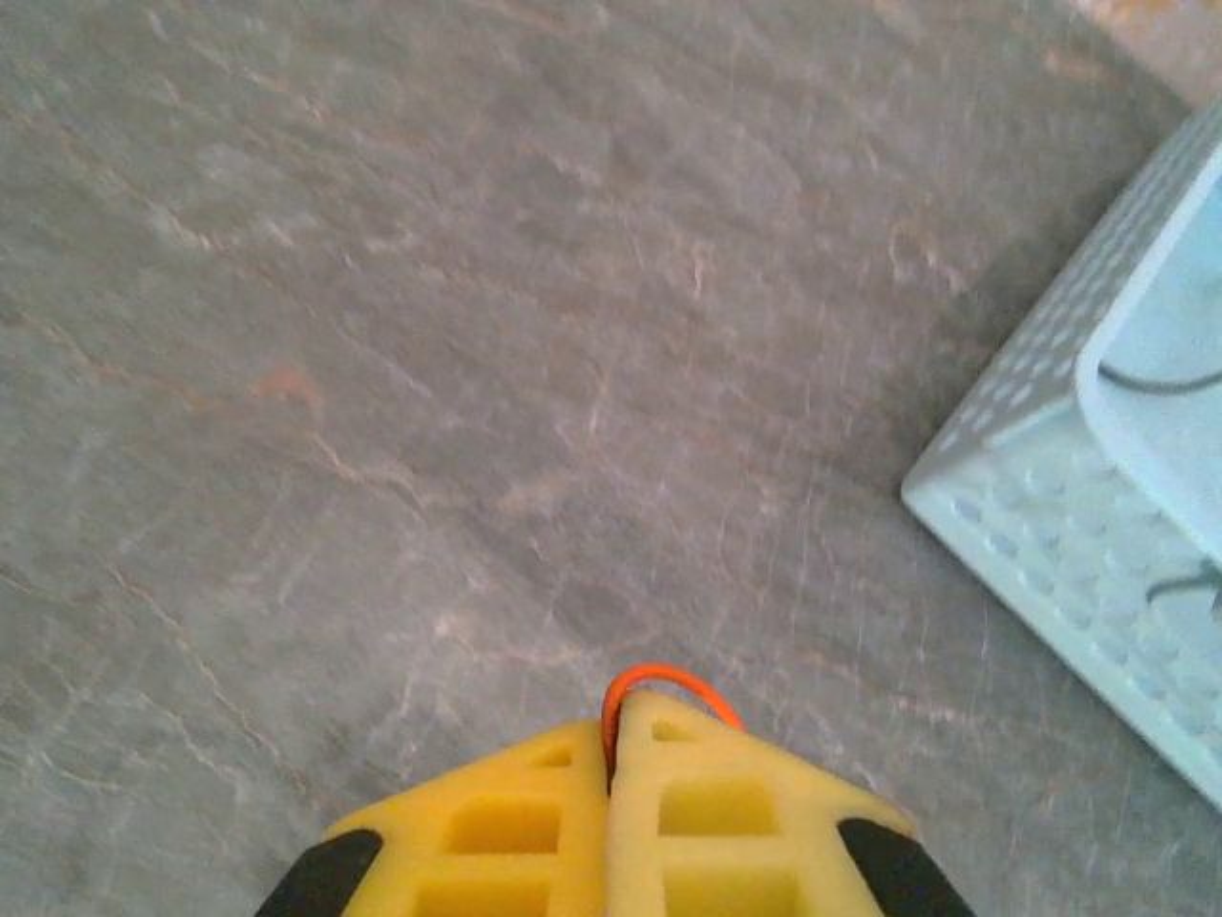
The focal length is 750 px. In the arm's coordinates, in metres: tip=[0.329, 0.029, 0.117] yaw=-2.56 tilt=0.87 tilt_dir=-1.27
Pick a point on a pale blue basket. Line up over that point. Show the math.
Pale blue basket: pixel (1072, 478)
Spot straight below the gripper: (484, 747)
Offset right in the picture ≈ 0.134 m
Offset up in the picture ≈ 0.062 m
Picture right, in the arm's axes = (cos(yaw), sin(yaw)) = (cos(-2.56), sin(-2.56)) = (-0.836, -0.549)
Picture up, in the arm's axes = (-sin(yaw), cos(yaw)) = (0.549, -0.836)
Move = offset right × picture right + offset up × picture up = 0.134 × (-0.836, -0.549) + 0.062 × (0.549, -0.836) = (-0.078, -0.125) m
New position = tip + move = (0.329, 0.029) + (-0.078, -0.125) = (0.251, -0.096) m
Length of the move = √((-0.078)² + (-0.125)²) = 0.147 m
Lined up before moving (within 0.02 m)? 0.147 ≥ 0.02, so no
